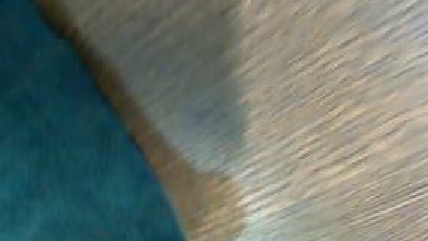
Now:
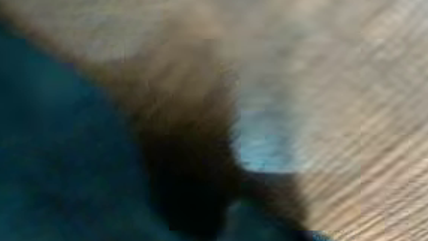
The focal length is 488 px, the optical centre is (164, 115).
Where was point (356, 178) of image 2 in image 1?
out of view
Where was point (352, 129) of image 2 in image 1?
out of view
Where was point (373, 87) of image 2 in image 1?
out of view
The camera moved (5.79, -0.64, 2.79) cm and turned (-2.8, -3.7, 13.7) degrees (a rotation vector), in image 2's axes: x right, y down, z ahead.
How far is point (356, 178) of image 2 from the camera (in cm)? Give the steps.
Match in image 1: out of view, so can't triangulate
Depth by eye ≈ 9.4 cm
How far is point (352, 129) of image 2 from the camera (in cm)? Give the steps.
Match in image 1: out of view, so can't triangulate
Depth by eye ≈ 8.6 cm
